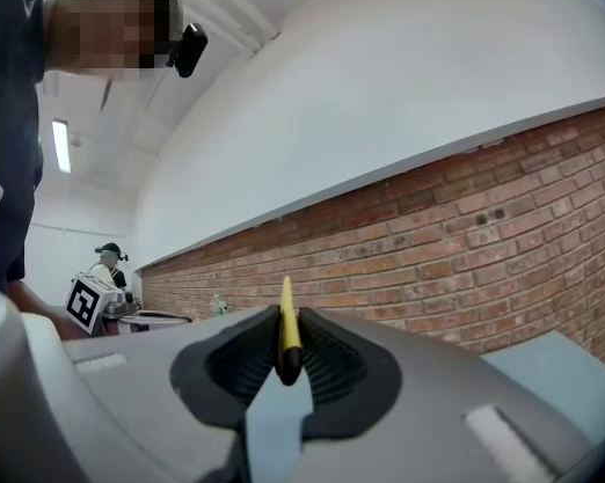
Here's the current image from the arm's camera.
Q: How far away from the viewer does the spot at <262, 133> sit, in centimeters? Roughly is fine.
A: 74 cm
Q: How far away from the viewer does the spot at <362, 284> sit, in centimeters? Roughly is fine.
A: 62 cm
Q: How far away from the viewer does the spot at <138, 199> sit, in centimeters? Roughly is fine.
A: 259 cm
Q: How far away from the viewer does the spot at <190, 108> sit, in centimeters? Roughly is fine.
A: 142 cm
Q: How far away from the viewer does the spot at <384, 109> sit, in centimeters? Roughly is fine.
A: 45 cm
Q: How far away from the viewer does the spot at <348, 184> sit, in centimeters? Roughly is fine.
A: 56 cm
